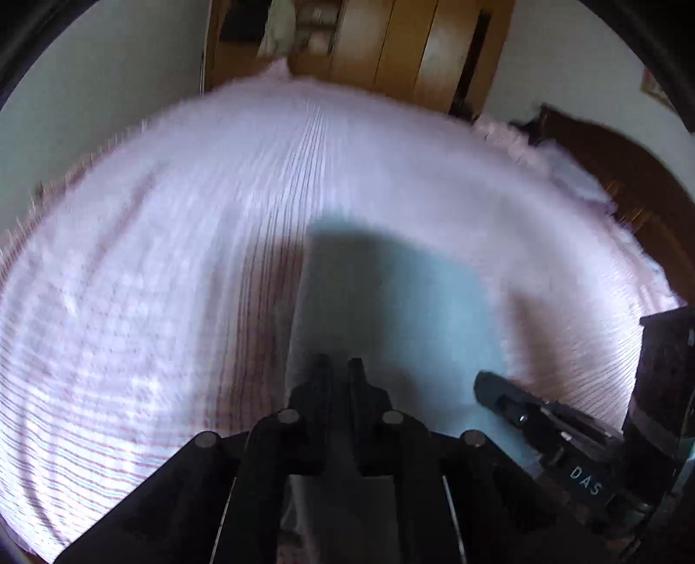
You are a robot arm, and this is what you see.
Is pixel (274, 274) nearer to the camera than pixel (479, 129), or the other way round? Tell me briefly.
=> Pixel (274, 274), by the look of it.
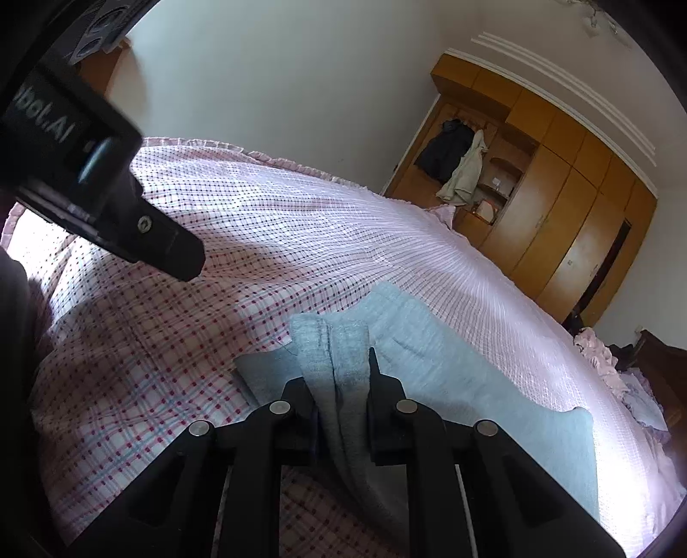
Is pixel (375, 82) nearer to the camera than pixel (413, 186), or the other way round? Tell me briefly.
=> Pixel (375, 82), by the look of it.
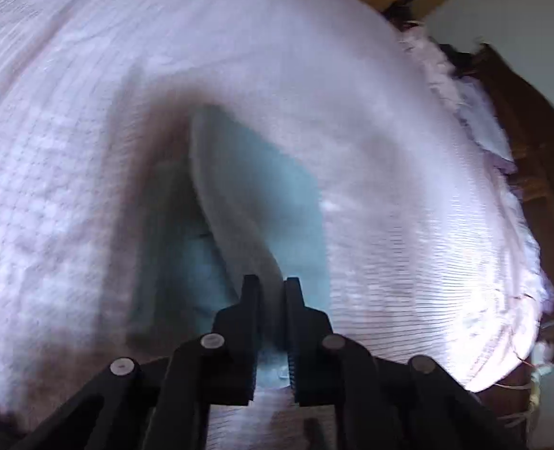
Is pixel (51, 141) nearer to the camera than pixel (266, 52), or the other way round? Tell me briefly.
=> Pixel (51, 141), by the look of it.
